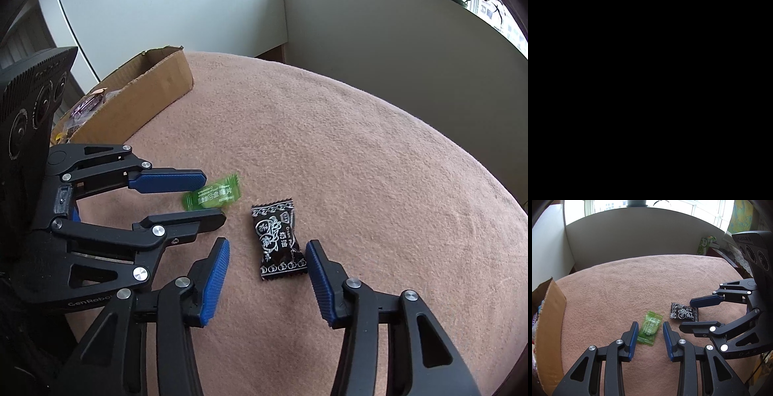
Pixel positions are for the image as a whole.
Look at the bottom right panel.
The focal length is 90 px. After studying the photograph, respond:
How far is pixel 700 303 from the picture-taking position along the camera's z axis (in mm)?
135

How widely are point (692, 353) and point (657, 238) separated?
72.2 cm

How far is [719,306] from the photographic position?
0.157 meters

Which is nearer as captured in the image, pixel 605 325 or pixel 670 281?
pixel 605 325

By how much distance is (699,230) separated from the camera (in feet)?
1.868

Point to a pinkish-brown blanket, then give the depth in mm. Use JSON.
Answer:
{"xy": [637, 284], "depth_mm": 175}

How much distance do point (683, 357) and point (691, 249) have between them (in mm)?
940

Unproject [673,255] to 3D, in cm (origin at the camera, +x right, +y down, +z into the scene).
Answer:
(7.0, -14.1, 26.3)

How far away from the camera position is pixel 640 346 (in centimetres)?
10.9

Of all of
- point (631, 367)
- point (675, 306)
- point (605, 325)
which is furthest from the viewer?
point (675, 306)

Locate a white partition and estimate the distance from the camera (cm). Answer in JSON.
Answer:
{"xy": [637, 235], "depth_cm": 51.4}

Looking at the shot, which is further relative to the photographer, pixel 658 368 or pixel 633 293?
pixel 633 293

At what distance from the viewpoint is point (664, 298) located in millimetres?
160

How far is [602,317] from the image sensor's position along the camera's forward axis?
0.424 feet

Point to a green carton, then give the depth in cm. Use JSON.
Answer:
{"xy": [702, 245], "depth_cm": 66.8}

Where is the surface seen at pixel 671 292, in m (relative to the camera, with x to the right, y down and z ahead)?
(0.039, -0.014, 0.169)

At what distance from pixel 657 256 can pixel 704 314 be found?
202 millimetres

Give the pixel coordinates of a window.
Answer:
(667, 204)

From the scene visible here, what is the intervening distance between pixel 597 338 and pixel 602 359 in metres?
0.058

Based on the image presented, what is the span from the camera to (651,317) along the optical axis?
13.4cm

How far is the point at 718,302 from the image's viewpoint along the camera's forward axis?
0.380 ft
